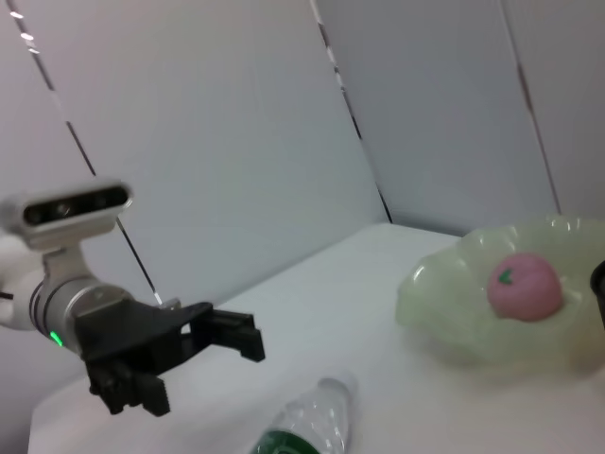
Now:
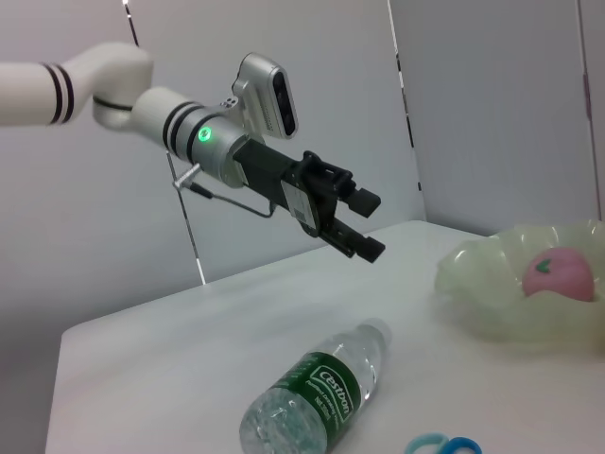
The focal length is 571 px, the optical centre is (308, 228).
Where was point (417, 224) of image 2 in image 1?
[380, 226]
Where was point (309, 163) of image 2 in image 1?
moved
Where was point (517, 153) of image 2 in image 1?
[465, 149]
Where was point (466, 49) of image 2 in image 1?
[396, 46]
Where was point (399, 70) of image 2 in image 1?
[336, 72]
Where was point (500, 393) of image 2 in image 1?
[475, 438]
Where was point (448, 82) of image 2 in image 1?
[385, 81]
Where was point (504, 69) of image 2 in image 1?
[436, 64]
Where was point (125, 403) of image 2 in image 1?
out of view
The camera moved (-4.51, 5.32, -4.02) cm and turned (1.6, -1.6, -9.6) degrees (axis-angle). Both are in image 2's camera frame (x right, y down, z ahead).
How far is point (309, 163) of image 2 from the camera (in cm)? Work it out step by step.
In image 1: it moved, so can't triangulate
Depth by eye ≈ 46.8 cm
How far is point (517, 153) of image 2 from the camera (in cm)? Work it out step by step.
In image 1: (465, 149)
Lens distortion: small
Corrected for the turn = (465, 149) rotated by (-1.6, 1.6, 9.6) degrees = (491, 193)
Parallax in y = 193 - 153 = 40 px
Pixels from centre = 193 - 228 = -35 px
Depth = (focal length * move down - pixels from centre * move ahead) / parallax = (571 * 5.32 - (-35) * (-4.02)) / 40 = (3037.72 - 140.7) / 40 = 2897.02 / 40 = 72.4 cm
